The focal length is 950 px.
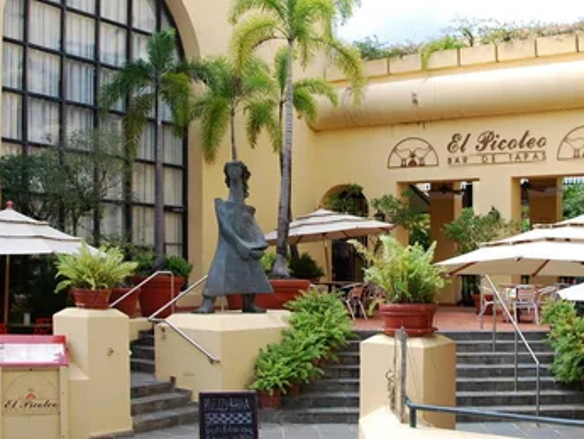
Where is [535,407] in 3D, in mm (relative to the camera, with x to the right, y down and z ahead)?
(3062, 2359, 11858)

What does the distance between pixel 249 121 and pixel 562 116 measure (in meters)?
6.36

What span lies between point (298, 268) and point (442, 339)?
445 inches

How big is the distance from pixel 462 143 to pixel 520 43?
242 centimetres

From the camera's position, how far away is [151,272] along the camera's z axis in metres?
17.3

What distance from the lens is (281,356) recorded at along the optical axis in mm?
12363

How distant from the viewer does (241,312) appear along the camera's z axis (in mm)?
13004

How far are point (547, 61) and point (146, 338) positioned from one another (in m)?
9.92

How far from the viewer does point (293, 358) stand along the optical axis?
12.4 meters

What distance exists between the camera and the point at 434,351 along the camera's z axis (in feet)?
25.9

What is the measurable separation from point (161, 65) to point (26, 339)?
29.4 ft

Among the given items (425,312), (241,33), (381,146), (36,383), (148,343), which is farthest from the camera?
(381,146)

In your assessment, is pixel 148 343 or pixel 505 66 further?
pixel 505 66

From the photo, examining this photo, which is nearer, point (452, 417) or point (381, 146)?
point (452, 417)

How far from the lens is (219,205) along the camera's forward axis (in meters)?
13.1

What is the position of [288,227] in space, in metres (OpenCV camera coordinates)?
(-0.06, 0.16, 17.73)

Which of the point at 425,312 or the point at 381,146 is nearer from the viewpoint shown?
the point at 425,312

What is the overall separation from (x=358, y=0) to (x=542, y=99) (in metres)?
4.31

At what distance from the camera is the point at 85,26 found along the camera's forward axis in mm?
17718

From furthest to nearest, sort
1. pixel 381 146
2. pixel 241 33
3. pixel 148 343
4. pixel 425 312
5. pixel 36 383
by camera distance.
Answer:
pixel 381 146 → pixel 241 33 → pixel 148 343 → pixel 36 383 → pixel 425 312

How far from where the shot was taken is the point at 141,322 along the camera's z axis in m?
15.3

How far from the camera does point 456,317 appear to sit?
59.3 feet

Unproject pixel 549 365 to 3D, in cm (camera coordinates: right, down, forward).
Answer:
(348, 197, 1273)
